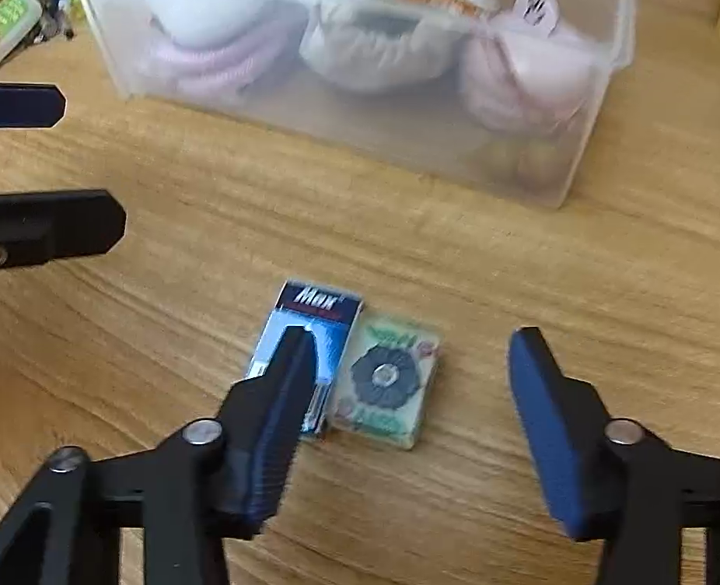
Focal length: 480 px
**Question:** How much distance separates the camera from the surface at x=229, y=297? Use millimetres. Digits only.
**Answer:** 165

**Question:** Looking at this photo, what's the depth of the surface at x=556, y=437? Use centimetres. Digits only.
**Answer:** 8.1

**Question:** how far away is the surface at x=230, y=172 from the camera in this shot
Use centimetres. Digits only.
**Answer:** 20.0

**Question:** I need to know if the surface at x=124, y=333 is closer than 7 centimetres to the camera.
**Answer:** nope

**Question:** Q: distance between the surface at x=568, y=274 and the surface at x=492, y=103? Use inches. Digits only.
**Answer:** 2.6

